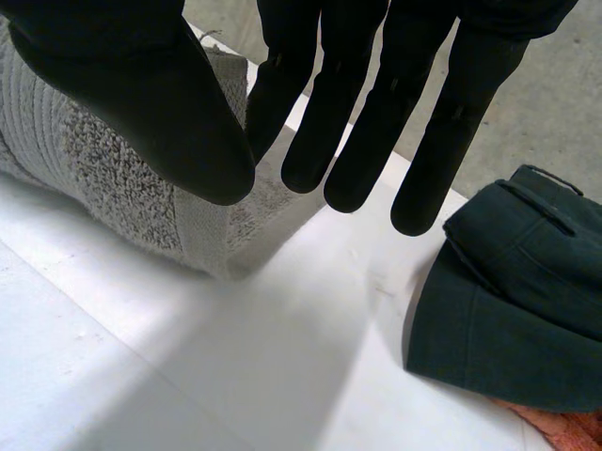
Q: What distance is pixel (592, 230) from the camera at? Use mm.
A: 265 millimeters
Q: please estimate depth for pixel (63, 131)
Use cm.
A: 15.3 centimeters
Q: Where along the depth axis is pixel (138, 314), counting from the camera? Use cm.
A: 17.1 centimeters
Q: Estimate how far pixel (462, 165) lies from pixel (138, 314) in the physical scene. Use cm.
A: 55.5 centimeters
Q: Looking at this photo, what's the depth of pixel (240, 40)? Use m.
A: 0.662 meters
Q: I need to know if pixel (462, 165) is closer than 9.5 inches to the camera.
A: No
